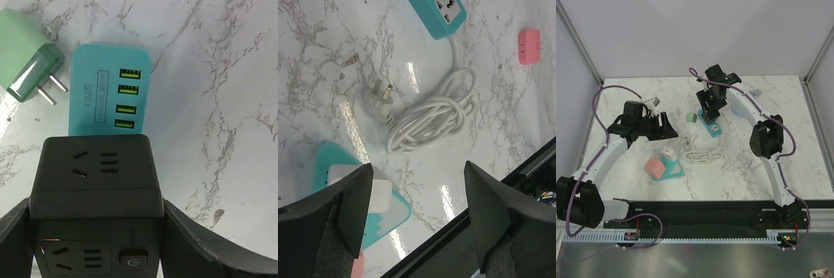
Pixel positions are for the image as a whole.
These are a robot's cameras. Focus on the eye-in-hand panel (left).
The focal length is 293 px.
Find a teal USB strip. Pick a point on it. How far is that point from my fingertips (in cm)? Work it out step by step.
Where the fingertips would meet: at (97, 206), depth ~ 14.9 cm
Teal USB strip: at (110, 93), depth ~ 18.1 cm
Forward = object depth - fingertip depth = 18.1 - 14.9 = 3.2 cm
Right of the fingertips ~ 0.8 cm
Down from the fingertips ~ -6.5 cm
Straight-line distance = sqrt(forward**2 + right**2 + down**2) = sqrt(3.2**2 + 0.8**2 + (-6.5)**2) = 7.3 cm
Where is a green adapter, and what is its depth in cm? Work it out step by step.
Pixel: (24, 63)
Opposite edges: (0, 85), (47, 38)
Apparent span = sqrt((47 - 0)**2 + (85 - 38)**2) = 66 px
True span ~ 4.3 cm
Distance = focal length * true span / apparent span = 293 * 4.3 / 66 = 19.1 cm
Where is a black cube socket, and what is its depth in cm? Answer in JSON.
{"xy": [96, 179], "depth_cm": 13.3}
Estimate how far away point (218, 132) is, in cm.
21.4
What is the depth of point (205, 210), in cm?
23.9
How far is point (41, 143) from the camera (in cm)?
23.3
